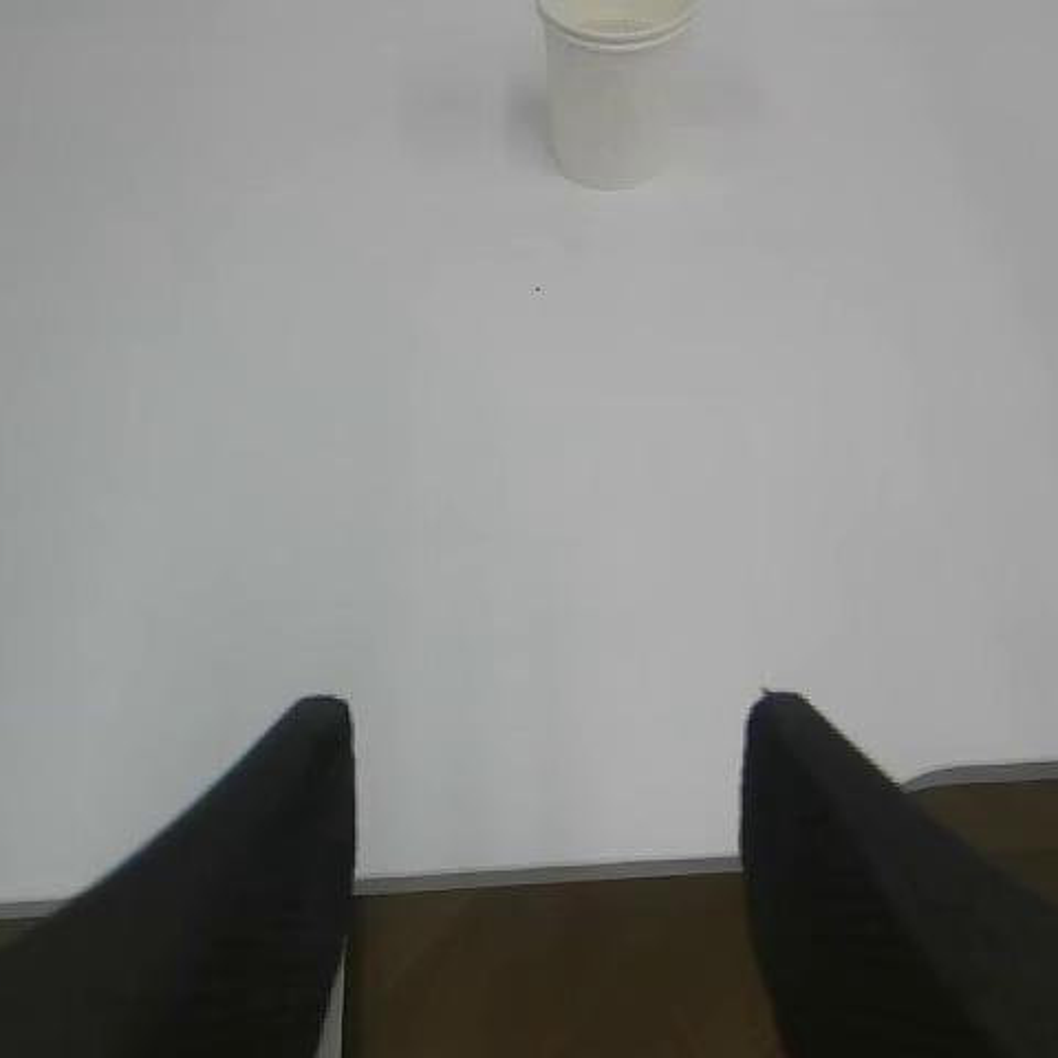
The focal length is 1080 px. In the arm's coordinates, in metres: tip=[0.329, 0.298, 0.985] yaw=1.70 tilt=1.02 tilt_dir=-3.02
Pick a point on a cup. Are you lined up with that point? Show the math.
Cup: at (613, 91)
Going straight down, the gripper lands: below the image
Error right in the image ≈ 0.035 m
Error up in the image ≈ 0.396 m
Image right, in the arm's axes = (cos(yaw), sin(yaw)) = (cos(1.70), sin(1.70)) = (-0.129, 0.992)
Image up, in the arm's axes = (-sin(yaw), cos(yaw)) = (-0.992, -0.129)
Move = error right × image right + error up × image up = 0.035 × (-0.129, 0.992) + 0.396 × (-0.992, -0.129) = (-0.397, -0.016) m
Goal = tip + move = (0.329, 0.298) + (-0.397, -0.016) = (-0.068, 0.282) m
Distance to move = √((-0.397)² + (-0.016)²) = 0.397 m
Lined up (within 0.02 m)? 0.397 ≥ 0.02, so no
